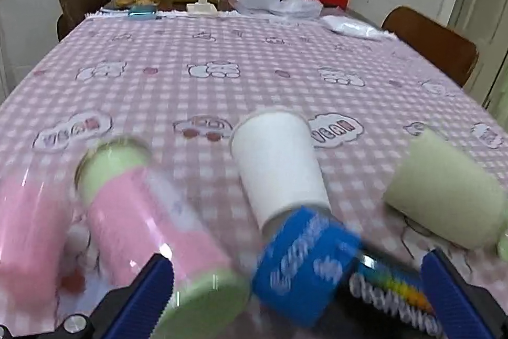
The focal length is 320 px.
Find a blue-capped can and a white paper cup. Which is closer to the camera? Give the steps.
Blue-capped can: at (344, 289), depth ≈ 15.5 cm
White paper cup: at (273, 154), depth ≈ 23.5 cm
Comparison: 15.5 < 23.5
Closer to the camera: blue-capped can
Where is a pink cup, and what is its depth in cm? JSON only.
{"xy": [31, 211], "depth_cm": 15.6}
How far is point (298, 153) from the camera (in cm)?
23.9
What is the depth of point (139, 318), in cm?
8.1
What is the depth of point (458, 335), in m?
0.079
